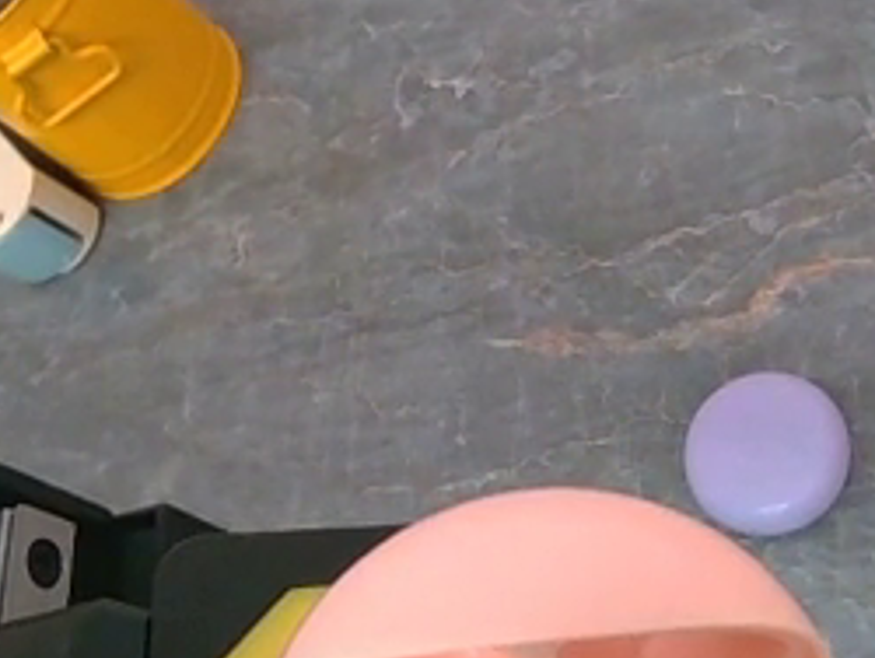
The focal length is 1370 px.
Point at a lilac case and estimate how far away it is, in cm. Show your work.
Position in the image: (771, 453)
Edges: (684, 455), (852, 455)
Size in pixels = 852 - 684 = 168 px
Actual size: about 4.9 cm
Depth = focal length * actual size / size in pixels = 1370 * 4.9 / 168 = 40.0 cm
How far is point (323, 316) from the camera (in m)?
0.52
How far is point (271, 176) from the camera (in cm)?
56.5
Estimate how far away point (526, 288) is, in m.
0.49
